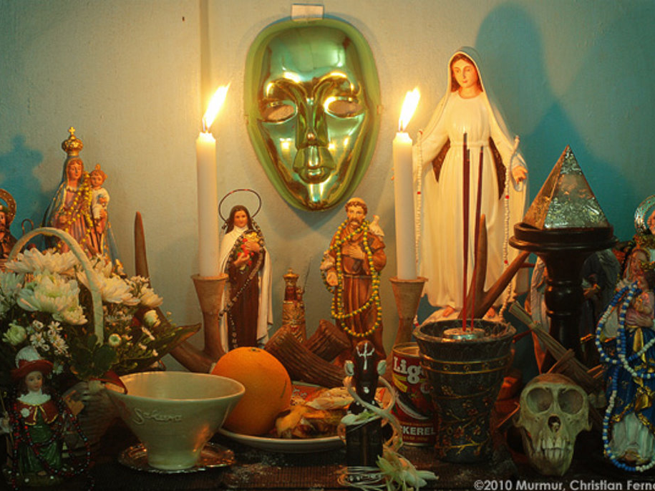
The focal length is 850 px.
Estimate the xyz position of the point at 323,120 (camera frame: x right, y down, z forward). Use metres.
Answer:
(-0.01, -0.25, 1.71)

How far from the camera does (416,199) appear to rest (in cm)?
171

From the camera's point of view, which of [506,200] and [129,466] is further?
[506,200]

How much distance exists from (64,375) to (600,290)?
2.97ft

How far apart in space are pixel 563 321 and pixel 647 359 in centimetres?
16

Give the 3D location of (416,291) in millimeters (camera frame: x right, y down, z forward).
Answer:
(140, 72, 1336)

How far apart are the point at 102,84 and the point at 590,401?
1.16 m

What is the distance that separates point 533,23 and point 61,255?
106 cm

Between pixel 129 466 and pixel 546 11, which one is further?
pixel 546 11

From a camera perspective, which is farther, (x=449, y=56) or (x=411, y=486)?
(x=449, y=56)

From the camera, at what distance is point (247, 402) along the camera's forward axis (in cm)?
126

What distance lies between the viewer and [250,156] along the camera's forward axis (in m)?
1.81

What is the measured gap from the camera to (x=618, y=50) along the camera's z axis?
1733 millimetres

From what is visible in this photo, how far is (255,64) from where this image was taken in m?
1.75

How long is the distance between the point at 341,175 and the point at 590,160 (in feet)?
1.68

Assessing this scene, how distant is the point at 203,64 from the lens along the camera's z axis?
1795 millimetres

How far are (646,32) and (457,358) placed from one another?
95cm

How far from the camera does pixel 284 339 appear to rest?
4.60ft

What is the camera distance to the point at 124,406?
1.15 m

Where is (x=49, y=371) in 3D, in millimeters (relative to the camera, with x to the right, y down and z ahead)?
(-376, 171, 1152)

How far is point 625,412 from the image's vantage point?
1140mm
